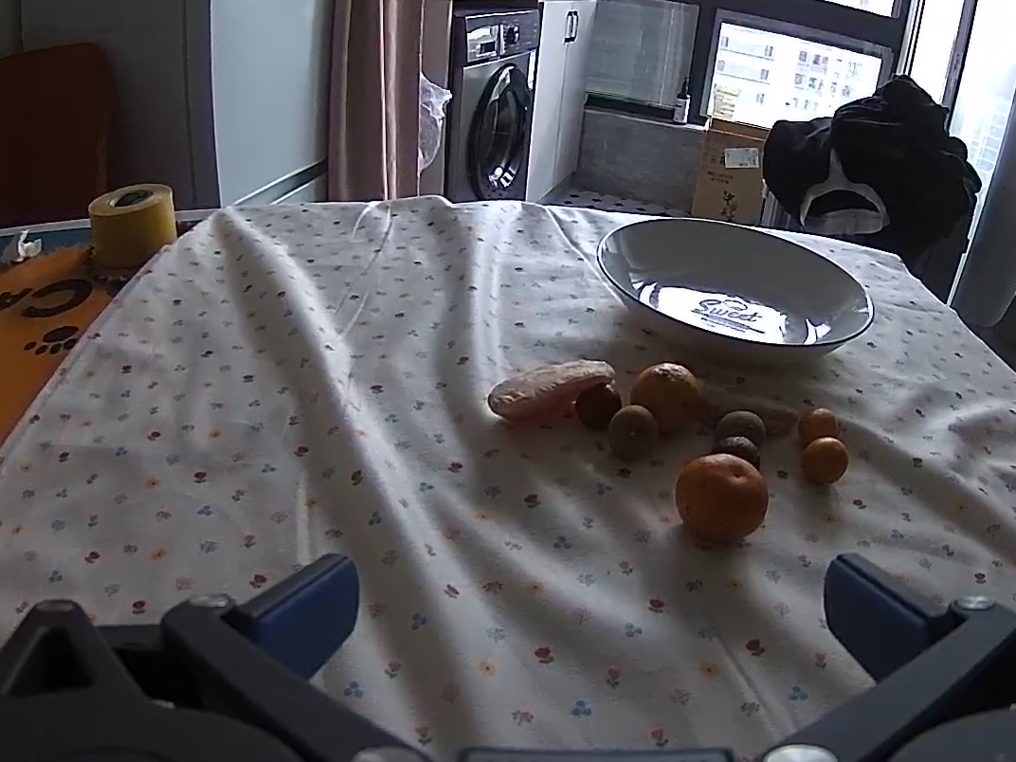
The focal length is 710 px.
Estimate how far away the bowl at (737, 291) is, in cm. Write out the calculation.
Real size ≈ 20.0 cm
Edges: (599, 265), (871, 319)
Size in pixels = sqrt((871 - 599)^2 + (319 - 265)^2) = 277 px
Depth = focal length * real size / size in pixels = 710 * 20.0 / 277 = 51.3 cm
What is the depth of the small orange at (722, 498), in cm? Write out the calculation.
Real size ≈ 4.2 cm
Edges: (676, 498), (768, 498)
Size in pixels = 768 - 676 = 92 px
Depth = focal length * real size / size in pixels = 710 * 4.2 / 92 = 32.4 cm
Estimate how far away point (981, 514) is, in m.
0.352
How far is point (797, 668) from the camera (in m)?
0.265
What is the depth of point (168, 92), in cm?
87.3
